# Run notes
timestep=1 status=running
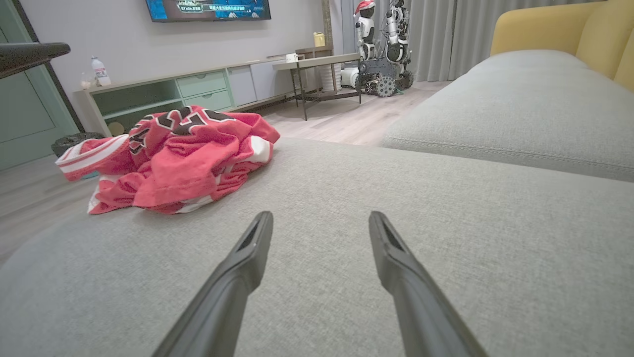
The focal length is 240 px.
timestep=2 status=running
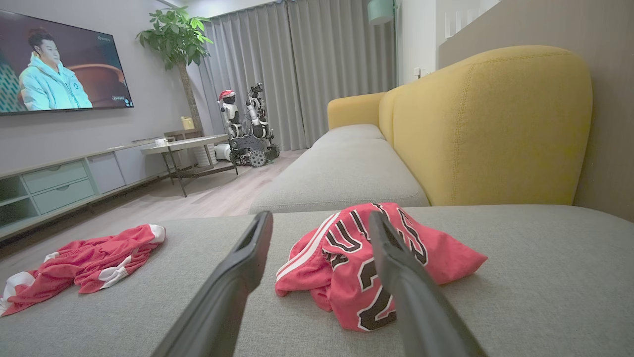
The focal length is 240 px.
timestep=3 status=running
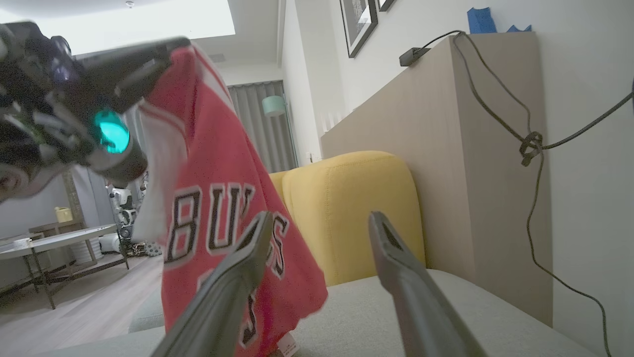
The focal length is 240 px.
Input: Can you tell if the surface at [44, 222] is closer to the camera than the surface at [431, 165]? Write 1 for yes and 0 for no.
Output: 0
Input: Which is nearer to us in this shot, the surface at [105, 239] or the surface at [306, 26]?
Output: The surface at [306, 26] sits closer.
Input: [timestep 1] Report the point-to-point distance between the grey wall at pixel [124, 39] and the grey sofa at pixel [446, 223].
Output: approx 2.43 m
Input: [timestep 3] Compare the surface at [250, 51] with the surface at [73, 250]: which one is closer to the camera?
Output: The surface at [73, 250] sits closer.
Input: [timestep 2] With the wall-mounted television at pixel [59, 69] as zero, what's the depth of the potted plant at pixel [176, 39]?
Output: The potted plant at pixel [176, 39] sits 0.99 m further back.
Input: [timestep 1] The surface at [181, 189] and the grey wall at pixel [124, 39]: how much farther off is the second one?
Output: 1.45 m.
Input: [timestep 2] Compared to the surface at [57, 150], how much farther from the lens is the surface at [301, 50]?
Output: By about 1.53 m.
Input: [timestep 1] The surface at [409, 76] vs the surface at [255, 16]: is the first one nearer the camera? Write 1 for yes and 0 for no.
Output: 0
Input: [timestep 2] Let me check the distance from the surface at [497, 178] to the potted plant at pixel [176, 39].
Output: Looks like 3.66 m.
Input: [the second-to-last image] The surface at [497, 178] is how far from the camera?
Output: I'd say 0.57 m.
